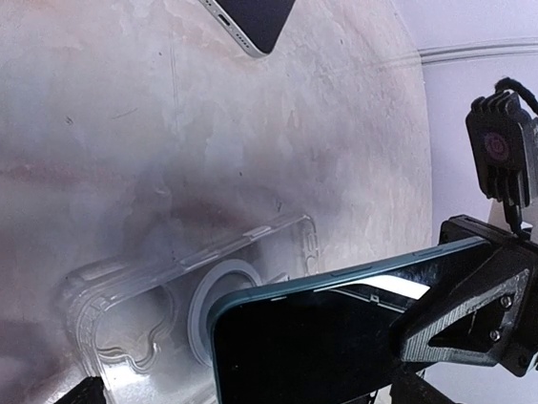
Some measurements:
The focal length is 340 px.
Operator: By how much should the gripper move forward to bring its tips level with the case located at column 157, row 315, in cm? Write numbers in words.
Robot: four centimetres
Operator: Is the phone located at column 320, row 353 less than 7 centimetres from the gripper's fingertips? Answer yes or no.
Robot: yes
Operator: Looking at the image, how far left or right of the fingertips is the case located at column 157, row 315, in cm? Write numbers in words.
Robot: left: four centimetres
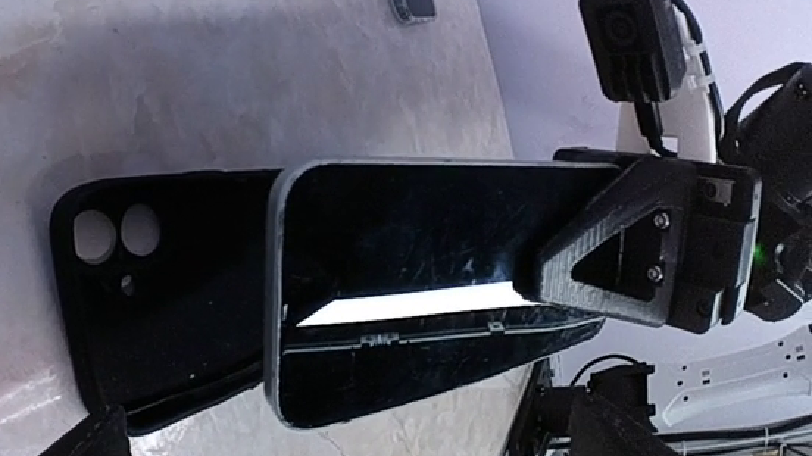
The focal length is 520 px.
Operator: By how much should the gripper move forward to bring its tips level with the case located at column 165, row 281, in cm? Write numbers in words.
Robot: seven centimetres
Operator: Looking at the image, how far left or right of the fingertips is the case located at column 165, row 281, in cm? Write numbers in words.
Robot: left: six centimetres
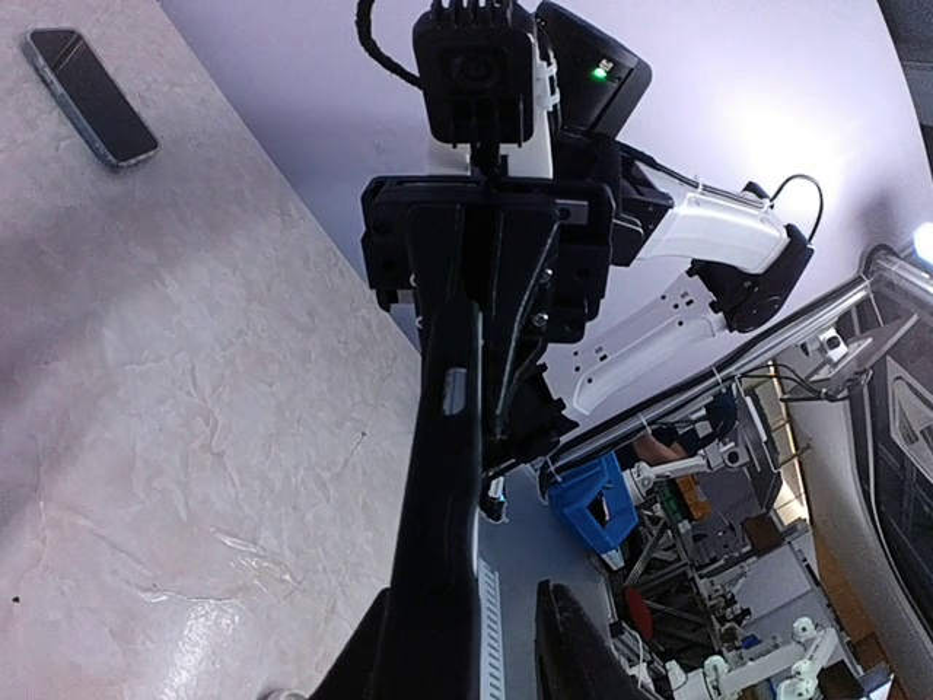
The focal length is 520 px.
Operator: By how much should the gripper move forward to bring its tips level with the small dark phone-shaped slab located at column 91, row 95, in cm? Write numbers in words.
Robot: twenty-eight centimetres
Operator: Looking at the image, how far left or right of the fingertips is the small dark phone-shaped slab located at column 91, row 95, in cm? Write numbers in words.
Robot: left: twenty-nine centimetres
